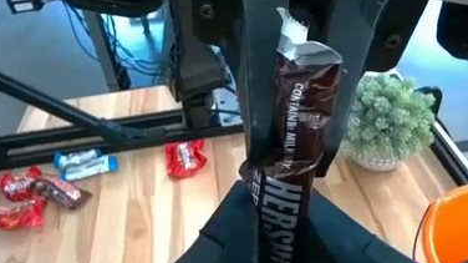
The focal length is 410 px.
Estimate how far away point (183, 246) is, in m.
0.556
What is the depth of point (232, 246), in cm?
7.1
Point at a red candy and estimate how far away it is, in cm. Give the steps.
Location: (184, 157)
Endpoints: (167, 161), (204, 157)
Apparent span = sqrt((204 - 167)^2 + (161 - 157)^2) = 37 px
Real span ≈ 6.2 cm
Distance from the camera = focal length * real span / apparent span = 410 * 6.2 / 37 = 68.7 cm
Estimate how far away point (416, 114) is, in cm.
55.2
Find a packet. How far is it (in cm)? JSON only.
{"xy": [279, 178], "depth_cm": 8.5}
